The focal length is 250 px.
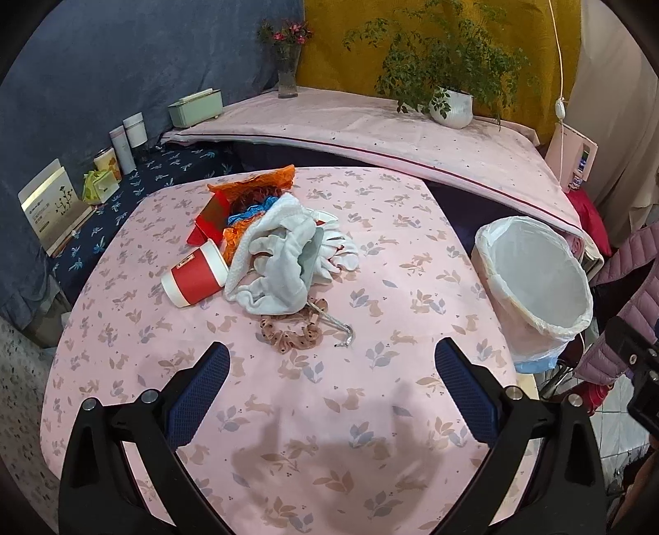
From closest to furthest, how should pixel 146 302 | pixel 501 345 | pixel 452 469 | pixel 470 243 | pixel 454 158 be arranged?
1. pixel 452 469
2. pixel 501 345
3. pixel 146 302
4. pixel 454 158
5. pixel 470 243

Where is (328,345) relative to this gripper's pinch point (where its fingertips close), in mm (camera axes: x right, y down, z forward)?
(-2, 47, 128)

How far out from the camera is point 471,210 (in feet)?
1.783

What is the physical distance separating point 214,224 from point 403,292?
0.285m

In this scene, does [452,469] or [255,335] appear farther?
[255,335]

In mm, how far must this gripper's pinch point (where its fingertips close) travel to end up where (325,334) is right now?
142

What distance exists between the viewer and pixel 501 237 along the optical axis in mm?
378

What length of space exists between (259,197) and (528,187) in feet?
1.976

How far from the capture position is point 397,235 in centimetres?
37.4

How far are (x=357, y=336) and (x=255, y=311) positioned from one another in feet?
0.373

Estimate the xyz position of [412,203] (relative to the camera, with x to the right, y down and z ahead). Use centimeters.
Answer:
(14.7, -11.5, 43.0)

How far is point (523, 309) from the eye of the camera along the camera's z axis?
0.837 ft

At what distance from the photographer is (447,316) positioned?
276 millimetres

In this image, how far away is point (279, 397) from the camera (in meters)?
0.219

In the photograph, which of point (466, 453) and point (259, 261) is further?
point (259, 261)

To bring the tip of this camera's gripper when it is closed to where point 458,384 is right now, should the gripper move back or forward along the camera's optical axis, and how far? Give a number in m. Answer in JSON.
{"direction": "back", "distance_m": 0.047}

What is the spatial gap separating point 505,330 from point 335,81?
1289 mm

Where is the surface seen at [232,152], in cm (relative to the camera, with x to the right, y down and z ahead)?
(-34.3, -40.5, 78.0)

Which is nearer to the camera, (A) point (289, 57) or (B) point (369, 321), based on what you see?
(B) point (369, 321)

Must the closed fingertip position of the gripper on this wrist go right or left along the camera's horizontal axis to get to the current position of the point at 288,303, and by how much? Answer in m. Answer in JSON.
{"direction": "left", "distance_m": 0.042}

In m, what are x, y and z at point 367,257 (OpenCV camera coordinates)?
(0.050, -0.013, 0.342)

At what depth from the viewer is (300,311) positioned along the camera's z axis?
28.0 centimetres

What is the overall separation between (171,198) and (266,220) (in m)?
0.383

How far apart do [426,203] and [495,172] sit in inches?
9.82

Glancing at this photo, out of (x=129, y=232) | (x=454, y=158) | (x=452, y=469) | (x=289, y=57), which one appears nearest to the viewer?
(x=452, y=469)

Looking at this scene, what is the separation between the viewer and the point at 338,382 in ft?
0.755

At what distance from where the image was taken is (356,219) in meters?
0.400
